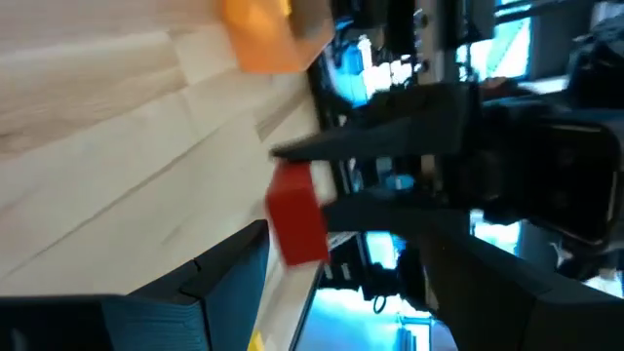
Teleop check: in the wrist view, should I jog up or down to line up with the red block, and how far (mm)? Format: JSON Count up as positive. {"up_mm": 6}
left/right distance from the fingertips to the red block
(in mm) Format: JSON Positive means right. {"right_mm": -18}
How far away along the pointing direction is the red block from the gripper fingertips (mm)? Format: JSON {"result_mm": 8}
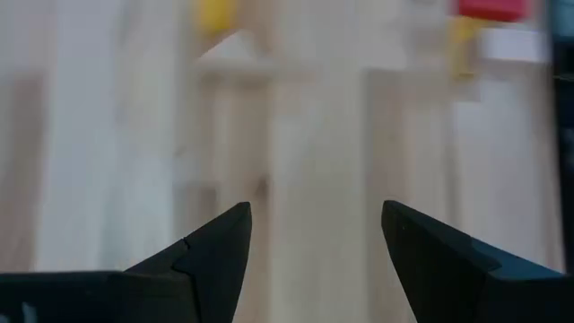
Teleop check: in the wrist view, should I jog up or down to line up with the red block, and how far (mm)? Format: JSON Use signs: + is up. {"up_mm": 98}
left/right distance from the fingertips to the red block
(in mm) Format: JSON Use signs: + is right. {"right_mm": 201}
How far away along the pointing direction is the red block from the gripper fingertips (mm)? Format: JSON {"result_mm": 216}
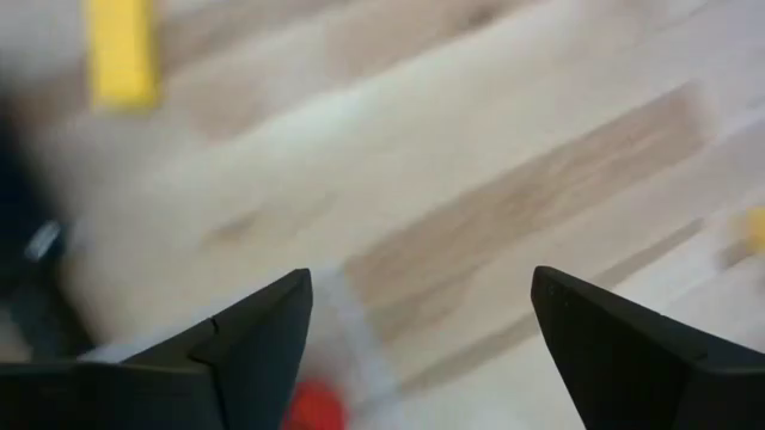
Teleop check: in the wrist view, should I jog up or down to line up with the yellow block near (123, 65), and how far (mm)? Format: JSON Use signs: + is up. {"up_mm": 63}
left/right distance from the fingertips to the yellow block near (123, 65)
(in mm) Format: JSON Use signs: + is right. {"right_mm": -147}
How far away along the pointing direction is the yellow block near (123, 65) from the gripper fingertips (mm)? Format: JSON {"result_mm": 117}
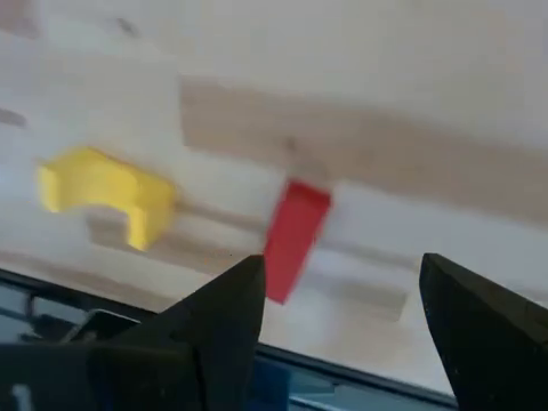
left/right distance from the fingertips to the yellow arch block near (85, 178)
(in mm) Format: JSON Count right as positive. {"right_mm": -135}
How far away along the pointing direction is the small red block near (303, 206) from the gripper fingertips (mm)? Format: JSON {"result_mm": 78}
